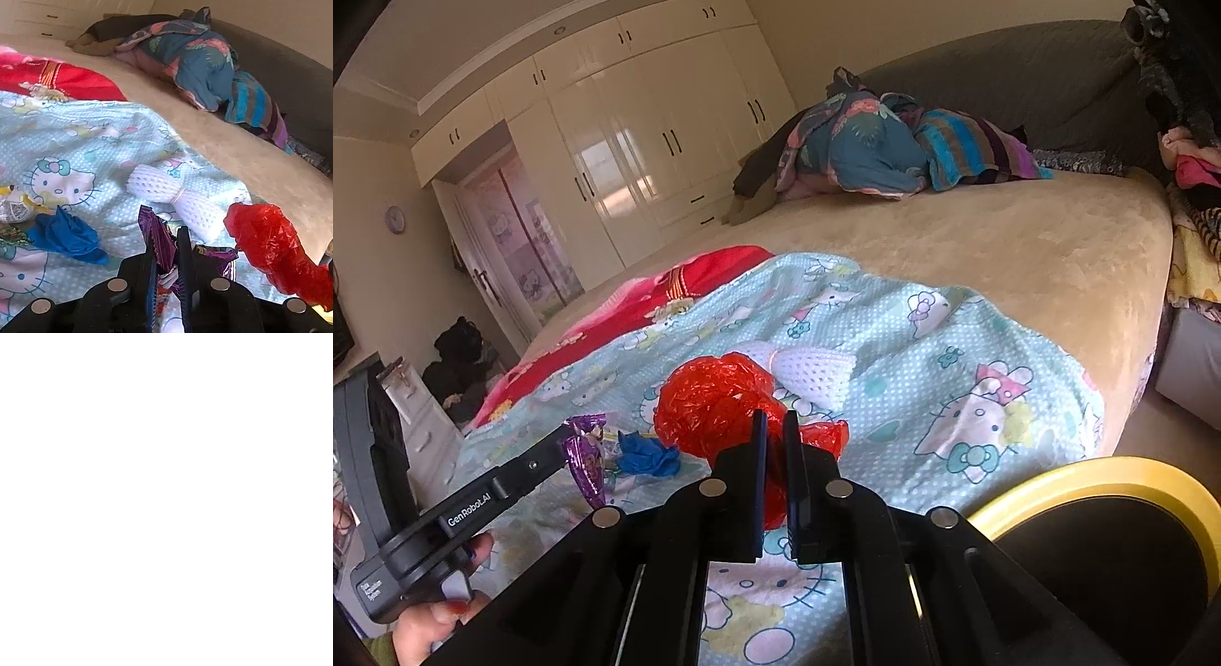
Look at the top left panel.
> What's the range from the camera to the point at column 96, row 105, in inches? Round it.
21
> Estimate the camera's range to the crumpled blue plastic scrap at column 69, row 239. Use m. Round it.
0.20
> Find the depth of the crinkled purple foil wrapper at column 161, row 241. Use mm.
121
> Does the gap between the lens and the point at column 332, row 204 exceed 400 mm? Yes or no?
Yes
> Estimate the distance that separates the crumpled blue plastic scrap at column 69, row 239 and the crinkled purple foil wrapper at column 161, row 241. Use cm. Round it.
12
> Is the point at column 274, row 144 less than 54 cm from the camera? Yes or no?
No
